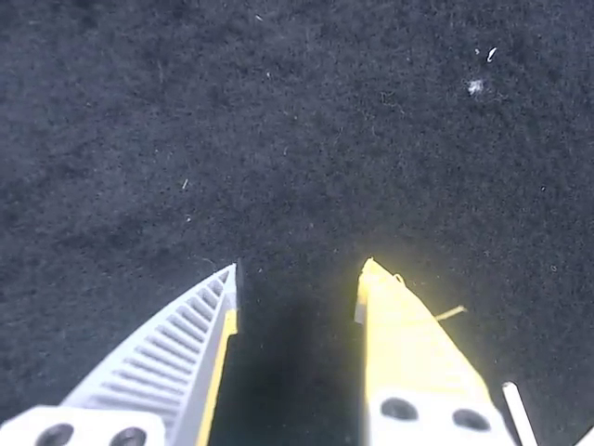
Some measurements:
**Question:** Say the depth of pixel <143, 134>. Answer in mm. No need to be exact. Digits only.
**Answer:** 134

**Question:** How much farther into the scene does pixel <586, 271> lie than pixel <59, 61> in mm? No need to be exact. Digits only.
**Answer:** 62

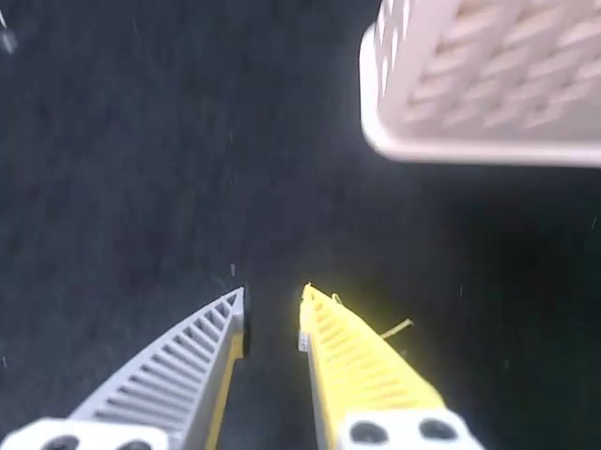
**Question:** Say the depth of pixel <177, 120>. Answer in mm. No need to be exact. Digits only.
**Answer:** 194

**Question:** How much farther into the scene does pixel <70, 113> lie than pixel <279, 341> in mm? No need to be exact. Digits only.
**Answer:** 27

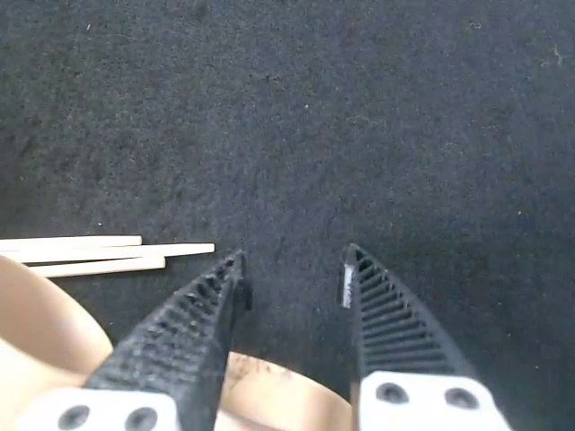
**Question:** Say the depth of pixel <436, 181>. Answer in mm. No need to be exact. Digits only.
**Answer:** 205

